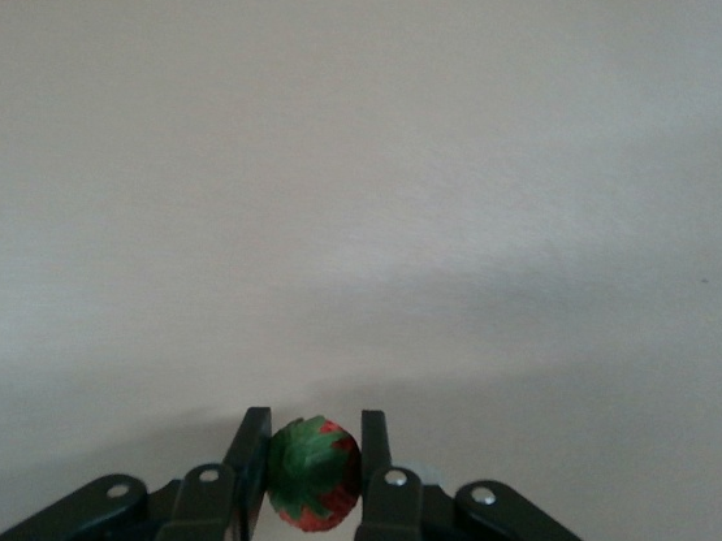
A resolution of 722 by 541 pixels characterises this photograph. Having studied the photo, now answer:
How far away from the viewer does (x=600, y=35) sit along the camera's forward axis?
273 mm

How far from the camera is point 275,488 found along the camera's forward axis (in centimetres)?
14.3

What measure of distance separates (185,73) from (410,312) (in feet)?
0.484

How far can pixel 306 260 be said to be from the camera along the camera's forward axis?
22.4cm

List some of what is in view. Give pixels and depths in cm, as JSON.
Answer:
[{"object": "small red strawberry", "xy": [312, 472], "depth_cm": 13.8}]

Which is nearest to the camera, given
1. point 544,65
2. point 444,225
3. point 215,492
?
point 215,492

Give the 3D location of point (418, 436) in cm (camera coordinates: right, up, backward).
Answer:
(2.6, -7.5, -22.8)

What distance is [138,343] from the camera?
0.205 metres

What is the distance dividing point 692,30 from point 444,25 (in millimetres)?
151

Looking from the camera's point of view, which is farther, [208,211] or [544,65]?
[544,65]

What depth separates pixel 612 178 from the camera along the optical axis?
0.265m

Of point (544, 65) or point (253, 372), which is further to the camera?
point (544, 65)

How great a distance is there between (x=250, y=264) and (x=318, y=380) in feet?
0.192

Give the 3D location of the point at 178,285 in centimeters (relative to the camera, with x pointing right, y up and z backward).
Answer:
(-7.7, -0.6, -21.1)

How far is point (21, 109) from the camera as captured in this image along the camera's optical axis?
0.668ft

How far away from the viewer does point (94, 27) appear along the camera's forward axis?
21.3 centimetres

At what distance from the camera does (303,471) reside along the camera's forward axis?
5.45 inches

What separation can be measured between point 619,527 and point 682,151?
7.79 inches
